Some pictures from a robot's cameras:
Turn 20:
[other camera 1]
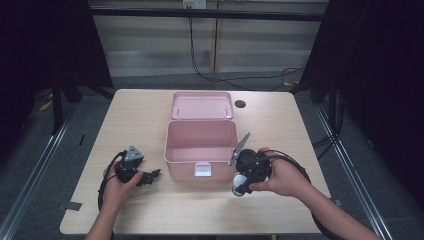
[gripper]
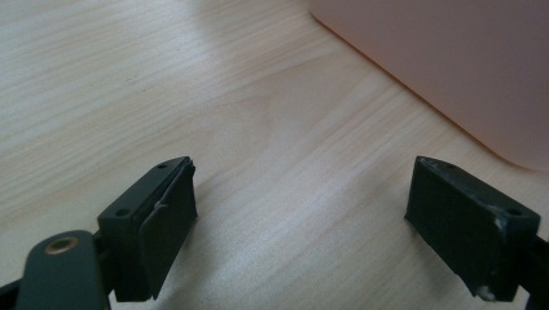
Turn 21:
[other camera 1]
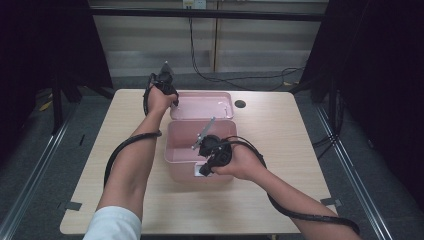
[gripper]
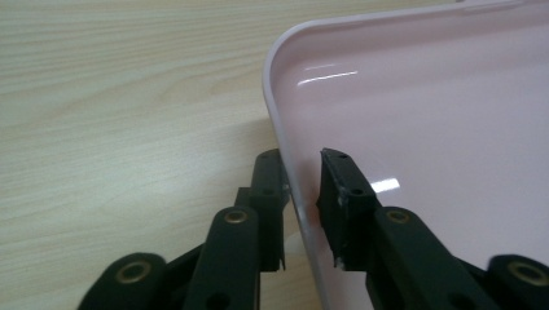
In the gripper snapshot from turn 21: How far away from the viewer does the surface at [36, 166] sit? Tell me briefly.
17.0 cm from the camera.
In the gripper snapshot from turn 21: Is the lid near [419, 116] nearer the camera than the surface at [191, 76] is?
Yes
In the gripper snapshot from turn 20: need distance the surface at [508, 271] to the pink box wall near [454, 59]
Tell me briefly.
Estimated: 7.8 cm.
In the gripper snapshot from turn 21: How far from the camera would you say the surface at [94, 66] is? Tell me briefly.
The depth is 18.2 cm.
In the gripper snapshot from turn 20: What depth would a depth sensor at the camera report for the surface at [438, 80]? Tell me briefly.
Maybe 11.7 cm.
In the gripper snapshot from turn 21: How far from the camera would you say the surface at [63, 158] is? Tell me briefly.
Its depth is about 17.3 cm.
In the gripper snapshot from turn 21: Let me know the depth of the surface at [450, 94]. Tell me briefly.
Roughly 16.7 cm from the viewpoint.
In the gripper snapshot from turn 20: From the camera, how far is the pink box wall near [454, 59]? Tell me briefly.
The camera is 10.6 cm from the pink box wall near [454, 59].
